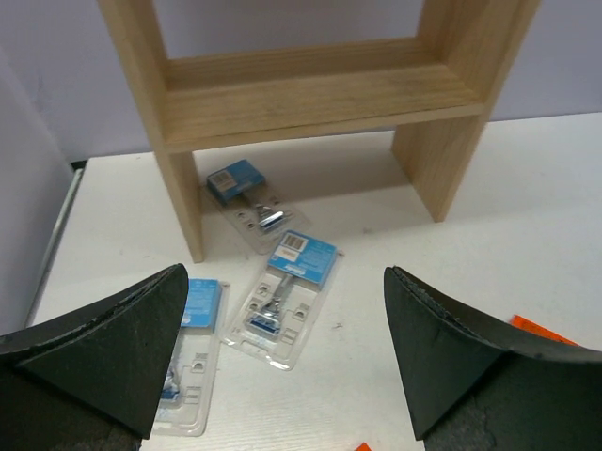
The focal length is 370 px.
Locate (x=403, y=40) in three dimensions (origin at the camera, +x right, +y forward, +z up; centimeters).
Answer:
(15.6, 54.9, 28.3)

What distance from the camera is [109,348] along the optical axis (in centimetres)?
8.8

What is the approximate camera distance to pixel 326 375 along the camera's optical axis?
1.448 ft

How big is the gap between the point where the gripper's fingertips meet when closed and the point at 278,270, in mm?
379

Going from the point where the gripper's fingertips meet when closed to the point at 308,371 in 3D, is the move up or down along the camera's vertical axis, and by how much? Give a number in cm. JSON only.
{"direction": "down", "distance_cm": 15.4}

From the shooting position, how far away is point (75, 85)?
0.607 m

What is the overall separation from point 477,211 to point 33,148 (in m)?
0.746

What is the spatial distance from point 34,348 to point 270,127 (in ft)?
1.194

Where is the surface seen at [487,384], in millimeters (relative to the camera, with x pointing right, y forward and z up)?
(36, 69, -29)

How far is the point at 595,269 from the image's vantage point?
21.18 inches

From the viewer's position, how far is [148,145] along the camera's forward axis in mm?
716

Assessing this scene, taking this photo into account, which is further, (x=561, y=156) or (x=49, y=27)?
(x=561, y=156)

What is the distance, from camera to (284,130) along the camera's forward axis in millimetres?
405

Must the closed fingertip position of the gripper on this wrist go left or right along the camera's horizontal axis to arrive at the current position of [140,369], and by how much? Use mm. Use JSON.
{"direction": "left", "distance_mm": 41}

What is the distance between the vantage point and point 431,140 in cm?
56.4

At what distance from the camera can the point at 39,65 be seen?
22.62 inches

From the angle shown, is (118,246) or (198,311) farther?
(118,246)

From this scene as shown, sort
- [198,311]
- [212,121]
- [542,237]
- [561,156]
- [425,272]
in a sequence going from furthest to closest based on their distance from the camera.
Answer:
[561,156] > [542,237] > [425,272] > [198,311] > [212,121]

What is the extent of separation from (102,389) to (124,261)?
1.685ft

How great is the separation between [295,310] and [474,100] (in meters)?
0.344

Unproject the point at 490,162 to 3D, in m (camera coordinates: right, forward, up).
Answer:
(0.364, 0.698, 0.129)

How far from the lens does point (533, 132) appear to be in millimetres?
758

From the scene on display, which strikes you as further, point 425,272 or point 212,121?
point 425,272

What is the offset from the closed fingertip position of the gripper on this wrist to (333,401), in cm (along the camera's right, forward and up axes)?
(4.4, 27.2, -18.0)

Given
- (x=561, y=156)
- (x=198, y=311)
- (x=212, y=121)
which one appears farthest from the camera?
(x=561, y=156)

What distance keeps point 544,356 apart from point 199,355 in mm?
447

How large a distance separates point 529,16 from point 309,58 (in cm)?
26.1
